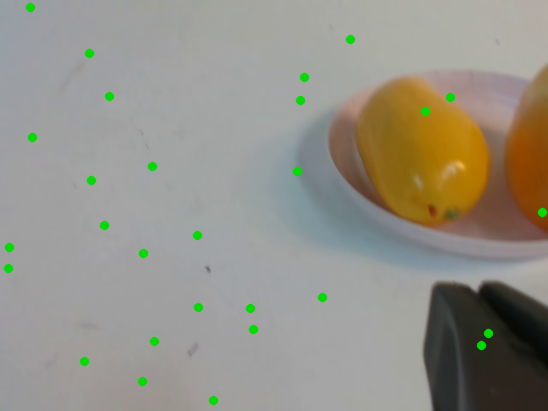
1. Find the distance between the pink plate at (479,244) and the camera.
10.7 in.
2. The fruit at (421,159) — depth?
10.8 in.
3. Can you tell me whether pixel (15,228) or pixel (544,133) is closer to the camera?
Pixel (544,133).
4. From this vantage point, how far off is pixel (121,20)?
21.5 in.
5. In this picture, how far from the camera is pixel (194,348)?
9.7 in.
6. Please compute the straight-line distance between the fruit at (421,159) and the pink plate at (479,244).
2.1 in.
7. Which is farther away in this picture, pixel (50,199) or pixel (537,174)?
Pixel (50,199).
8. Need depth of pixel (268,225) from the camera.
12.2 in.
